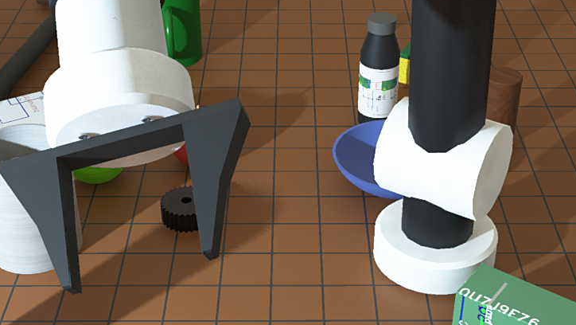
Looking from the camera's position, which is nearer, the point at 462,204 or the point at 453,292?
the point at 462,204

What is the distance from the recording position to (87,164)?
0.50m

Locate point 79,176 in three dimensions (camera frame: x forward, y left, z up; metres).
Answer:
(0.932, 0.205, -0.014)

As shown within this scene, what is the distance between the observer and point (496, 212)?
2.997 ft

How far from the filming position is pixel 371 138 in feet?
3.25

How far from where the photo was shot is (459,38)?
69.1 centimetres

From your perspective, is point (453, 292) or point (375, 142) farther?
point (375, 142)

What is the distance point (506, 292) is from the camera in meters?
0.76

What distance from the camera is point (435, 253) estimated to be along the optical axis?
805mm

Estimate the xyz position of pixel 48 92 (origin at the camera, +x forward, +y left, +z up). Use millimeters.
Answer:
(483, 122, 35)

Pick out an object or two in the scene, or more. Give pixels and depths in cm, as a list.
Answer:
- bottle [379, 68]: 100.1 cm
- gear [179, 209]: 88.4 cm

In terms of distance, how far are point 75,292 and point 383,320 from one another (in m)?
0.37

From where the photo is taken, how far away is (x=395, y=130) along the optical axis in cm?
77.6

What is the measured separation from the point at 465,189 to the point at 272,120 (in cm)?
35.4

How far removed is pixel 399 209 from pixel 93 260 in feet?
0.92

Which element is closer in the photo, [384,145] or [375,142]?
[384,145]

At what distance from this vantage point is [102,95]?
0.46 m

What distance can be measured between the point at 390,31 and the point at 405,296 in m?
0.31
